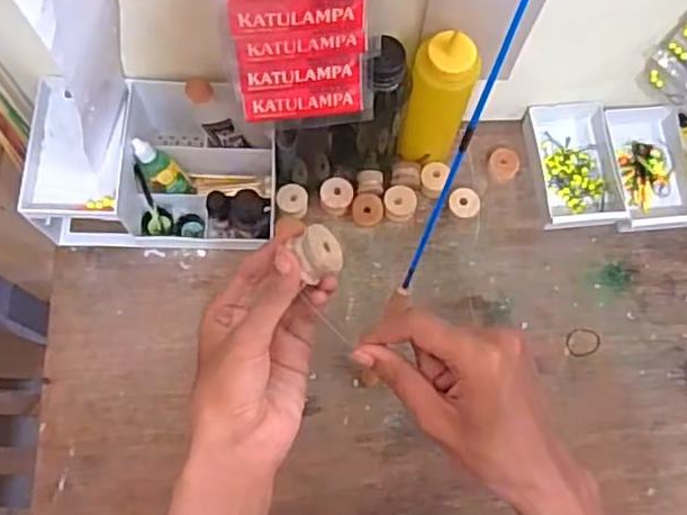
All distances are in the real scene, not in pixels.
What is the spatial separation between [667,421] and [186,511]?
1.685 feet

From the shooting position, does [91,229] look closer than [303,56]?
No

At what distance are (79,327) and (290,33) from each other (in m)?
0.381

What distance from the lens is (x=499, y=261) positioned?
743 millimetres

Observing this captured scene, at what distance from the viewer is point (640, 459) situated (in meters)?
0.687

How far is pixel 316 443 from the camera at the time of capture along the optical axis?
2.220ft

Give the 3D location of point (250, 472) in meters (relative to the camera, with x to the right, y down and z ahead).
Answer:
(-0.054, 0.124, 0.403)

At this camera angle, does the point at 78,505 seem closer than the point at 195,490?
No

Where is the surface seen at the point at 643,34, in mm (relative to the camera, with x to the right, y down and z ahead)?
(293, -218, 675)

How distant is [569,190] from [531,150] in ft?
0.202

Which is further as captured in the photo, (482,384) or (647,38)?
(647,38)

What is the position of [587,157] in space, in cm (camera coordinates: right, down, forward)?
(27.3, -11.1, 77.5)

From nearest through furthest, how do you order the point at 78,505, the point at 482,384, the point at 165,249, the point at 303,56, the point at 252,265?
the point at 482,384
the point at 252,265
the point at 303,56
the point at 78,505
the point at 165,249

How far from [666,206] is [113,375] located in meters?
0.610

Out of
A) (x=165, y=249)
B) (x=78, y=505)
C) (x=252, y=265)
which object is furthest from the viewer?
(x=165, y=249)

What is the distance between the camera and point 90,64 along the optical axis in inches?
21.59

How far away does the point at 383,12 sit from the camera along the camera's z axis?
0.612m

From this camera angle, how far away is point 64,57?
19.21 inches

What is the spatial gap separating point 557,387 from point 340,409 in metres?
0.225

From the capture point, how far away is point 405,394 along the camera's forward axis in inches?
15.43

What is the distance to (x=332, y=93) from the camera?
58.9cm

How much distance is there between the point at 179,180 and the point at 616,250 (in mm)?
472

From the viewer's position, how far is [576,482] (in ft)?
1.274
